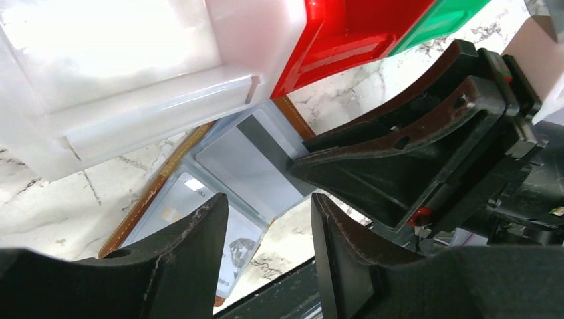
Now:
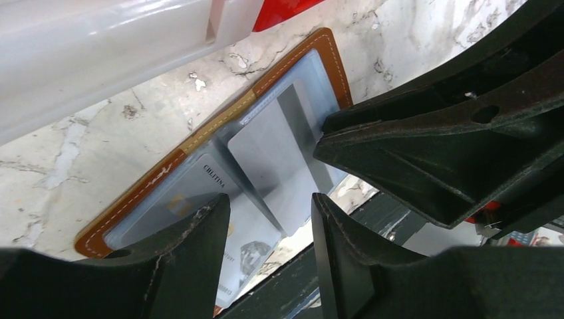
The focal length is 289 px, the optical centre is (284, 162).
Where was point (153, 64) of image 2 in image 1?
[219, 112]
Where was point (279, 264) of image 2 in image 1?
[280, 273]
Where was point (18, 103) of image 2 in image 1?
[164, 125]
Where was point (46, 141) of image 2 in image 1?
[151, 152]
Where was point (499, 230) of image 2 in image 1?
[430, 231]
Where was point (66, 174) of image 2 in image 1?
[156, 173]
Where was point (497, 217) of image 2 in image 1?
[429, 221]
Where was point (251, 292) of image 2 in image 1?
[257, 294]
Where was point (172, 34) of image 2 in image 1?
[230, 98]
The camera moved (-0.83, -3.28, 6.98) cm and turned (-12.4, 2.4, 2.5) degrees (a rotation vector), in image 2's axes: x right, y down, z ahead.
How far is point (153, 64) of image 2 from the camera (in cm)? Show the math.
In image 1: (219, 112)
Lens distortion: small
Without the rotation = (219, 112) rotated by (12.4, -2.4, -2.5) degrees = (198, 47)
Shift in x = 198 - 153 = 45 px
Pixels from centre = 198 - 284 = -86 px
Depth = (focal length * move right - pixels from centre * move ahead) / shift = (289 * (-0.83) - (-86) * 6.98) / 45 = (-239.87 - (-600.28)) / 45 = 360.41 / 45 = 8.0 cm
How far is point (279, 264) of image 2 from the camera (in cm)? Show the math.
In image 1: (280, 273)
Lens distortion: small
Without the rotation = (280, 273) rotated by (12.4, -2.4, -2.5) degrees = (272, 206)
Shift in y = 206 - 264 = -58 px
Pixels from centre = 206 - 162 = 44 px
Depth = (focal length * move down - pixels from centre * move ahead) / shift = (289 * (-3.28) - 44 * 6.98) / (-58) = (-947.92 - 307.12) / (-58) = -1255.04 / (-58) = 21.6 cm
